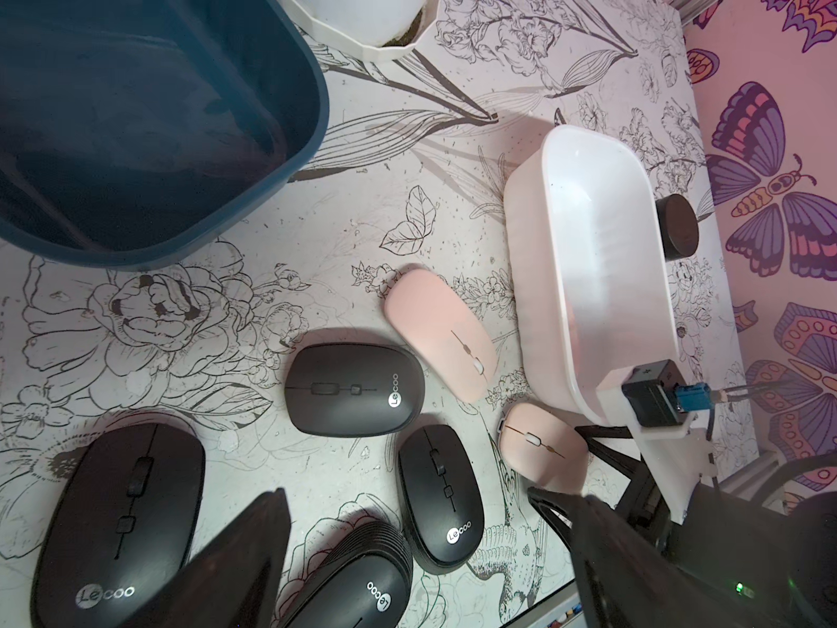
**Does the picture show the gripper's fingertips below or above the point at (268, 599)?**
above

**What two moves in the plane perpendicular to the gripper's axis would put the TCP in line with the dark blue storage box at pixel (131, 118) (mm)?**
178 mm to the left / 89 mm up

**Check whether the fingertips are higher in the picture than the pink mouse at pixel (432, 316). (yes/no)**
no

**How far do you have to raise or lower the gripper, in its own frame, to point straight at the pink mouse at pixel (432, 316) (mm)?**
38 mm down

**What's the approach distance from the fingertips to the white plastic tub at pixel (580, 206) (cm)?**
34.1 cm

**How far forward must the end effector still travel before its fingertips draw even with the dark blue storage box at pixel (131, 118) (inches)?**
6.9 in

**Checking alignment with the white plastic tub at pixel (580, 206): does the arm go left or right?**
right

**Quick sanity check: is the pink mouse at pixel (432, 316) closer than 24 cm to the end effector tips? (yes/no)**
yes

